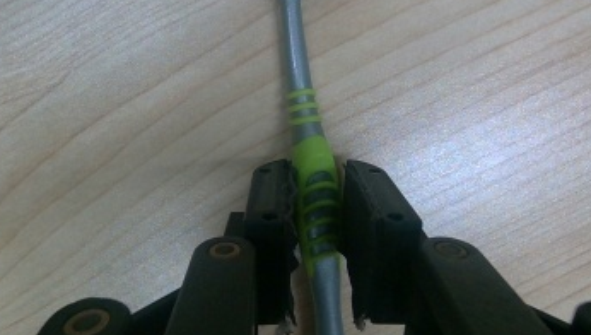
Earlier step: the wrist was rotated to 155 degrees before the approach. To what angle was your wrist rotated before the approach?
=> 155 degrees
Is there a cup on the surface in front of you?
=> No, there isn't.
How far is the spot at pixel column 301, row 105 from where the picture was taken (mm)? Number only.
=> 102
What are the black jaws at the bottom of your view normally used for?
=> They are used for gripping and holding objects.
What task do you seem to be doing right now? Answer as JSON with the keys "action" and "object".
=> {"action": "grasping", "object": "slim grey and green handle"}
